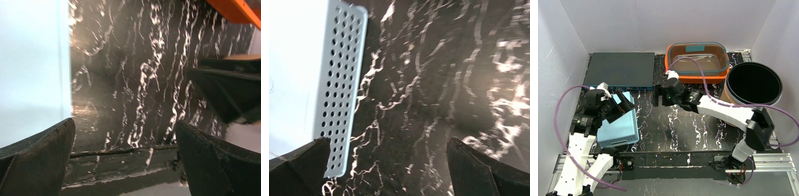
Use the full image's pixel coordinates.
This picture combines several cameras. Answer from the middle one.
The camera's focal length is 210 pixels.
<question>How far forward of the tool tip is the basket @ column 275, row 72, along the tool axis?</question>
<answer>17.3cm</answer>
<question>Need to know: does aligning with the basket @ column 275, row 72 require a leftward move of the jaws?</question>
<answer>Yep</answer>
